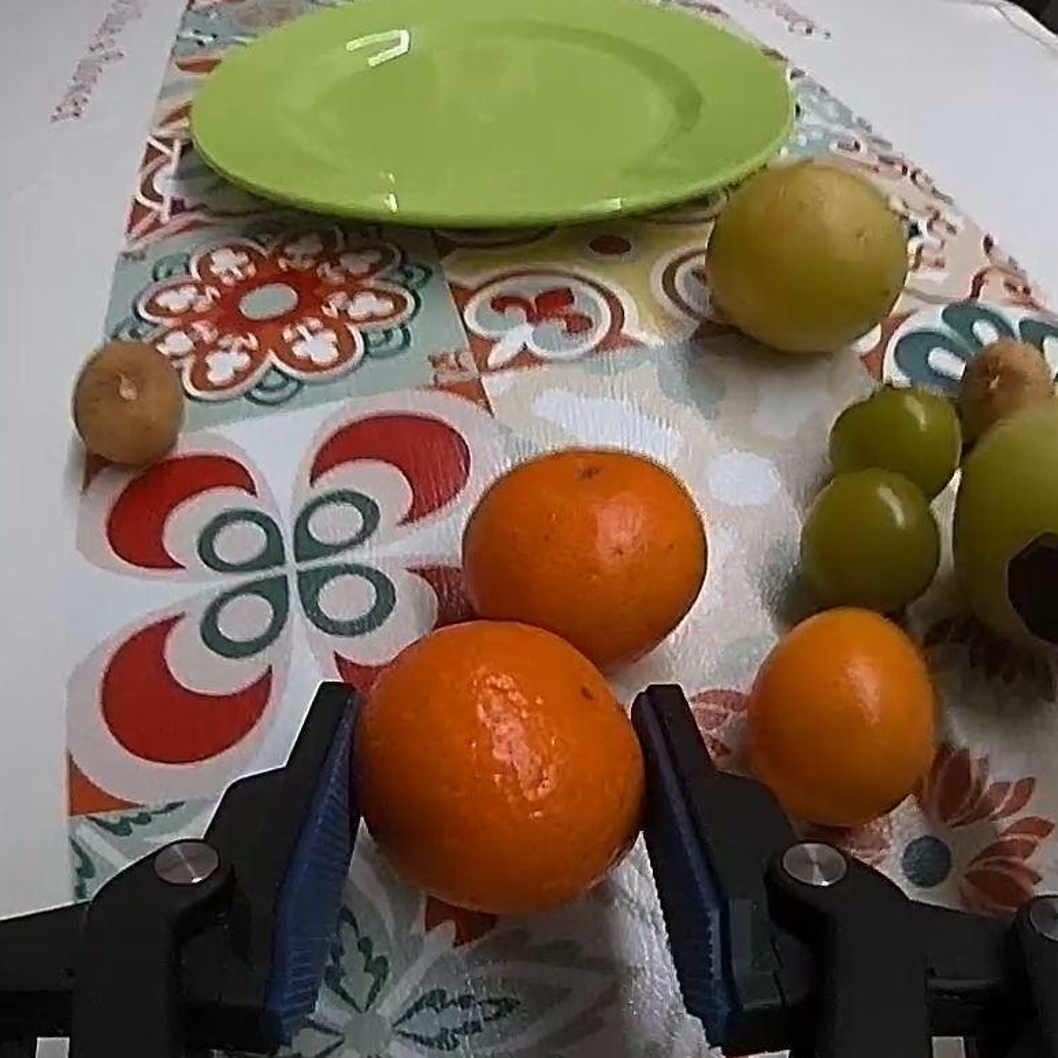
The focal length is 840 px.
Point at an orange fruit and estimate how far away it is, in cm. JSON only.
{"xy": [496, 752], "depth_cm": 9.5}
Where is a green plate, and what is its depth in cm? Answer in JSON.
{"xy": [442, 103], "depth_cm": 29.5}
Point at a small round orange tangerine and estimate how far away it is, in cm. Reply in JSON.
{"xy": [846, 715], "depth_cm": 11.7}
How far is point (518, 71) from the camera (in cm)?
31.3
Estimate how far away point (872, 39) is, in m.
0.383
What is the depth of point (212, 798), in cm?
13.8
